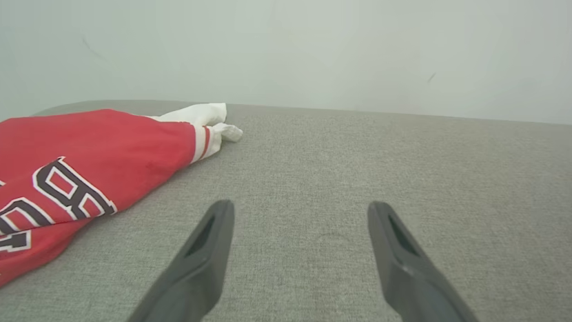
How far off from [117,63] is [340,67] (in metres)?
0.383

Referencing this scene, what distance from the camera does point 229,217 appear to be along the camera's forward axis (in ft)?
0.324

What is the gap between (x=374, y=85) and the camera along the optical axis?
0.604m

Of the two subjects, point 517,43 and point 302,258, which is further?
point 517,43

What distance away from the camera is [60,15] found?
0.557m

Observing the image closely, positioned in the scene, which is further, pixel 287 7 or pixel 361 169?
pixel 287 7

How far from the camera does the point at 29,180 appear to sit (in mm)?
211

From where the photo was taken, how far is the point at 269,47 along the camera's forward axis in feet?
1.891

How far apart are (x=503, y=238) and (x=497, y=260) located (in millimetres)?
25

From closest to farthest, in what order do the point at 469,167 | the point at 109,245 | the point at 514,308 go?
1. the point at 514,308
2. the point at 109,245
3. the point at 469,167

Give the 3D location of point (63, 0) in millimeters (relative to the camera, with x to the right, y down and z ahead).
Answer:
(-352, -254, 547)

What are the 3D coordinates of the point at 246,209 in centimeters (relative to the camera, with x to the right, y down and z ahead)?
(-2.8, 3.5, 23.9)

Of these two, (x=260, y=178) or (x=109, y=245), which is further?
(x=260, y=178)

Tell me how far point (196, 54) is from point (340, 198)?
43.5cm

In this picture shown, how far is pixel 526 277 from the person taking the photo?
0.638 feet

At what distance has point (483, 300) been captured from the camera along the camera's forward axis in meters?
0.180

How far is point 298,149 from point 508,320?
0.210 meters

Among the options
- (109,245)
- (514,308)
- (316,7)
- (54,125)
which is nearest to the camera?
(514,308)

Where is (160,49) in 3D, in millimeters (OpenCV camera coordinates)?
(-208, -186, 580)

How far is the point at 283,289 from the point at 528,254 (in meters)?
0.165

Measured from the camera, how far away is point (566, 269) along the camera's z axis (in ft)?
0.661

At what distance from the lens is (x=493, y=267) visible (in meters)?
0.200

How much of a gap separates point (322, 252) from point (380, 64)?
1.515ft
